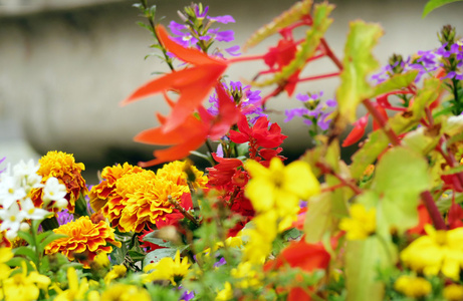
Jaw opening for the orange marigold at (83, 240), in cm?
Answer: 4.6
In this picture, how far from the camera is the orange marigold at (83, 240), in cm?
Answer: 49.1
